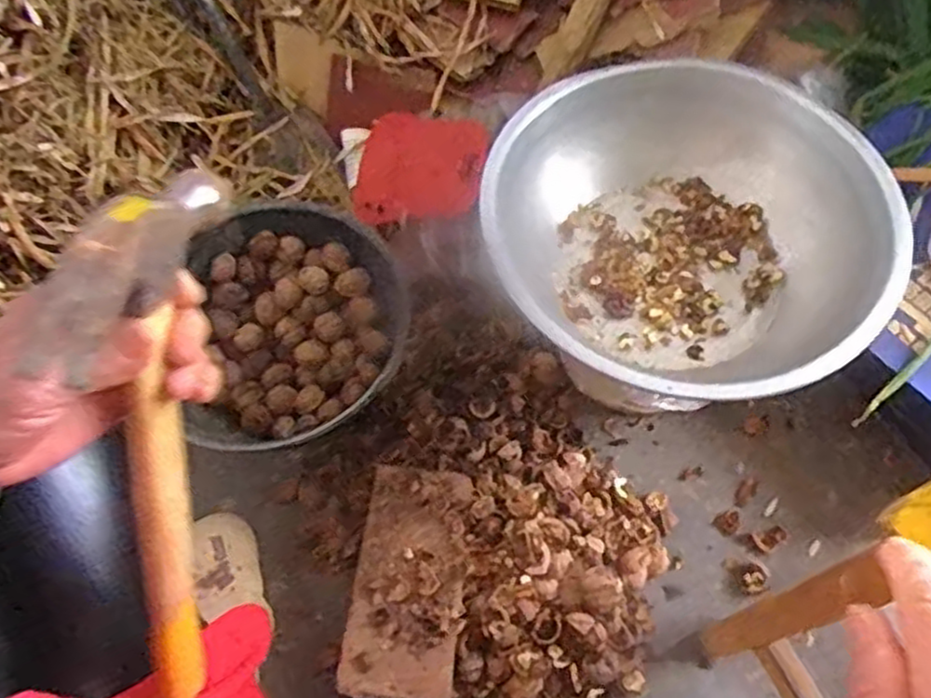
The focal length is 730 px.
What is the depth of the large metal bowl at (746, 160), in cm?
72.7
